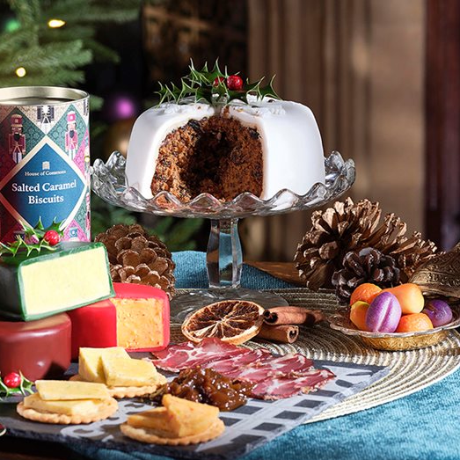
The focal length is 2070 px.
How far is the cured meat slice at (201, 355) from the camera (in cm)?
144.5
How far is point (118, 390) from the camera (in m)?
1.36
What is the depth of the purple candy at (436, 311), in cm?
150.2
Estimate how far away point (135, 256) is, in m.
1.60
